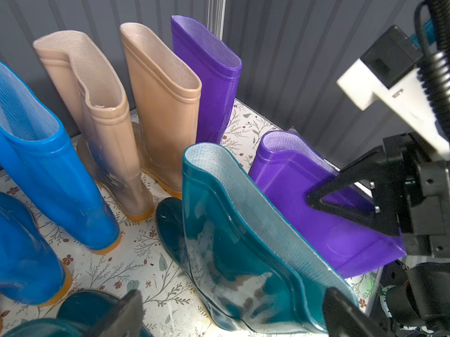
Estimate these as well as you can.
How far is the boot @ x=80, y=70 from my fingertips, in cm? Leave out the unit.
28.1
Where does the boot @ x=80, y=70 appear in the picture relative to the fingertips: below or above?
above
